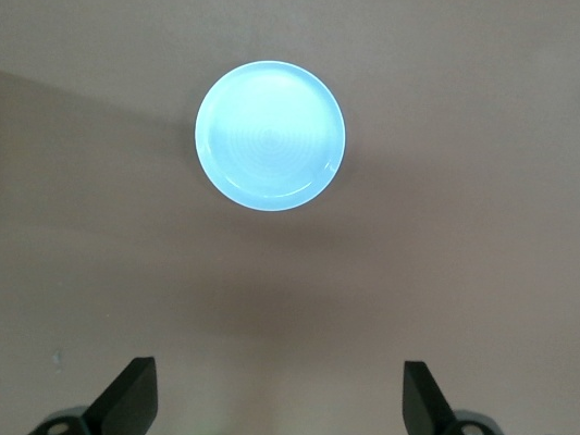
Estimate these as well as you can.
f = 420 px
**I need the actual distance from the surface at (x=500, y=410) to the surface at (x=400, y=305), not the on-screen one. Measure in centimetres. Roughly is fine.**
Around 28 cm

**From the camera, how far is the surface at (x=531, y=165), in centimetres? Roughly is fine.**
Around 56 cm

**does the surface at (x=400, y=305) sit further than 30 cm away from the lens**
Yes

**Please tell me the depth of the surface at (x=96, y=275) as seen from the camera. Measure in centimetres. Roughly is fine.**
Around 60 cm

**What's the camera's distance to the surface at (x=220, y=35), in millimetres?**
Around 504 mm

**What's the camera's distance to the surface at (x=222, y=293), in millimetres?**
Around 611 mm

